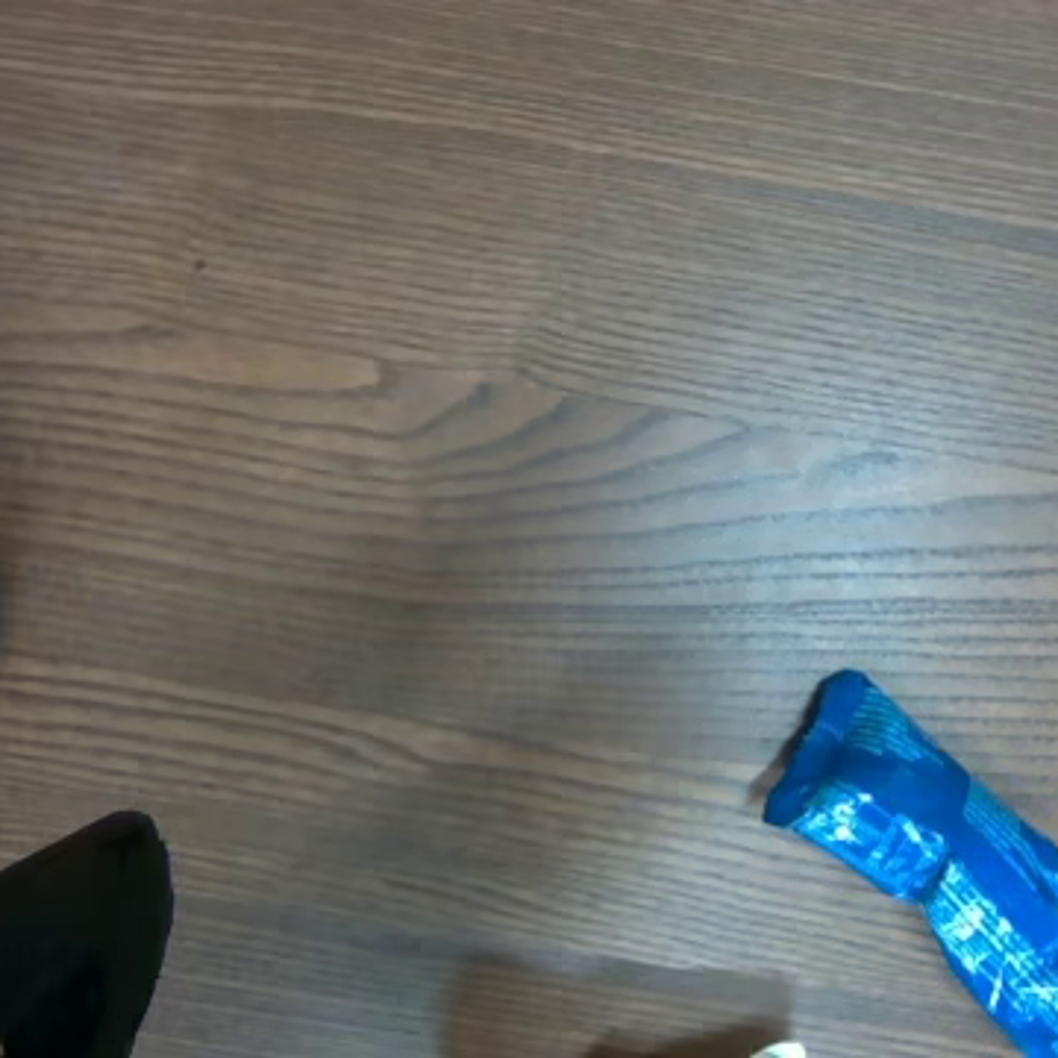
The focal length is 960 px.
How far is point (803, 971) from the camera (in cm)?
33.4
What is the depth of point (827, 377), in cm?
34.6
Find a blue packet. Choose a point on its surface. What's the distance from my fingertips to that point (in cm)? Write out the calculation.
Where the fingertips would meet: pixel (648, 871), depth ~ 9.5 cm
Blue packet: pixel (874, 794), depth ~ 30.7 cm
Forward = object depth - fingertip depth = 30.7 - 9.5 = 21.2 cm
Right of the fingertips ~ 7.1 cm
Down from the fingertips ~ 5.1 cm
Total distance = sqrt(forward**2 + right**2 + down**2) = sqrt(21.2**2 + 7.1**2 + 5.1**2) = 22.9 cm
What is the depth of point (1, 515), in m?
0.331
